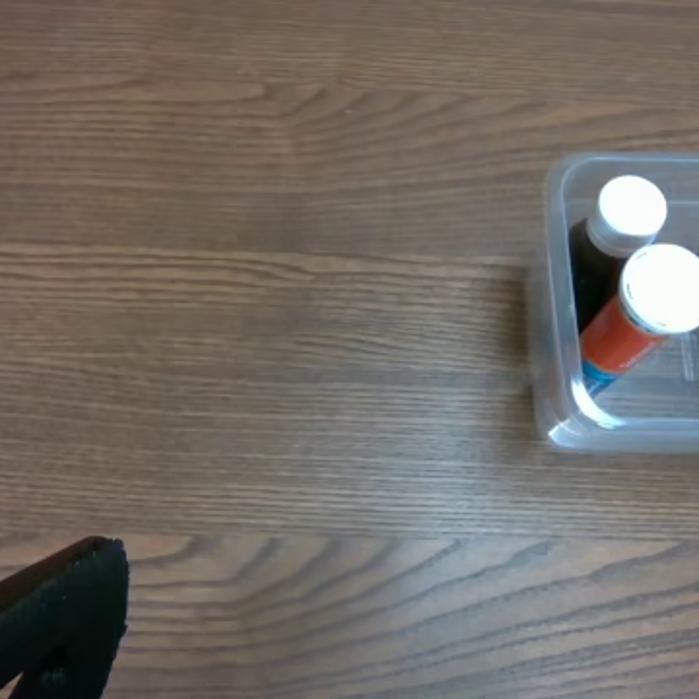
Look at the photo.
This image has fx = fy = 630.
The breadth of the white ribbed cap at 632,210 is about 1.0 inches.
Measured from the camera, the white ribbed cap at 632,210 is 10.3 inches away.
